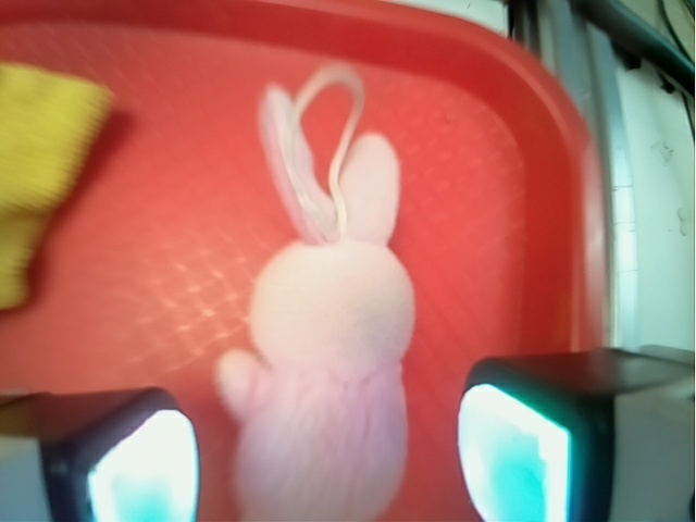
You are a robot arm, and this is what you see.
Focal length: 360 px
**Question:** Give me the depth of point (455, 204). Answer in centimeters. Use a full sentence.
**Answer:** The range from the camera to point (455, 204) is 12.2 cm.

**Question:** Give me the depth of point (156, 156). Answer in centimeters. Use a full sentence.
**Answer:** The range from the camera to point (156, 156) is 11.6 cm.

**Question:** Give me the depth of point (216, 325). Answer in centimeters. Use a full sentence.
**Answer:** The range from the camera to point (216, 325) is 10.7 cm.

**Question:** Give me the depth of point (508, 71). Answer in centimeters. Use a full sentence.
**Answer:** The range from the camera to point (508, 71) is 12.1 cm.

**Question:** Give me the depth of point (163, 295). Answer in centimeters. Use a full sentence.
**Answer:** The range from the camera to point (163, 295) is 10.8 cm.

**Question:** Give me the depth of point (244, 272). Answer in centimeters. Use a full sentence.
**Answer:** The range from the camera to point (244, 272) is 11.1 cm.

